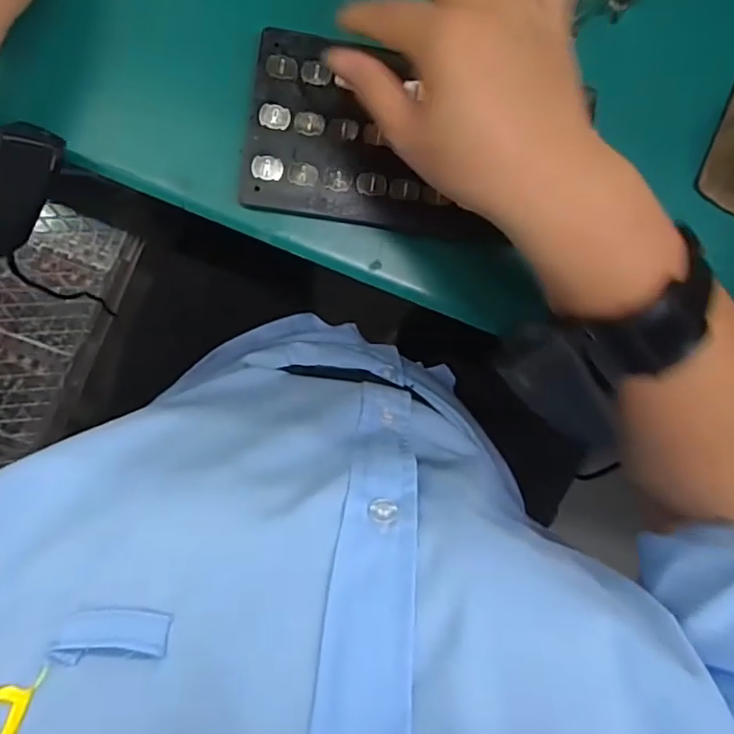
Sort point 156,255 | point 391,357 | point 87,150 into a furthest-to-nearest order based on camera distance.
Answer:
1. point 156,255
2. point 391,357
3. point 87,150

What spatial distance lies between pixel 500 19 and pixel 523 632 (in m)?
0.23

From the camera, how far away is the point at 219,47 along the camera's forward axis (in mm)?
370

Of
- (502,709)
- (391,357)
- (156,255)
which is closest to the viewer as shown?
(502,709)

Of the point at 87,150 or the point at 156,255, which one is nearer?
the point at 87,150

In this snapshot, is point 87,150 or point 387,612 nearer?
point 387,612

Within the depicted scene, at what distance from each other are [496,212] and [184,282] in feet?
1.57

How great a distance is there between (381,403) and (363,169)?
0.14m

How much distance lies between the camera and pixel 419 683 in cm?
20.5

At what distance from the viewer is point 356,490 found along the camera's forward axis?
0.26m

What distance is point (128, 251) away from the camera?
579 mm

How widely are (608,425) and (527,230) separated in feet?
0.34

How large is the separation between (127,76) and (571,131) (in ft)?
0.96

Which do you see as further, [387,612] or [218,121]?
[218,121]

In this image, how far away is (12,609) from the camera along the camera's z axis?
0.20 m

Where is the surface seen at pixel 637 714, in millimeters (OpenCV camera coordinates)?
(87, 109, 206)

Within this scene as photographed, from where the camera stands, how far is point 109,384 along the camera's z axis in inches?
24.67

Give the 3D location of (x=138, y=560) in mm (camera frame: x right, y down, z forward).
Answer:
(-79, 64, 212)

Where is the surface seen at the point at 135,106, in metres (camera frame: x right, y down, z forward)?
(-0.158, -0.179, 0.368)

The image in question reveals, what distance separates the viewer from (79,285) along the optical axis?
0.59 metres

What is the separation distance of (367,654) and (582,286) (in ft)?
0.53

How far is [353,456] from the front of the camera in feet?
0.92

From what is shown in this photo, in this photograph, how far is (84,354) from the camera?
0.59 metres
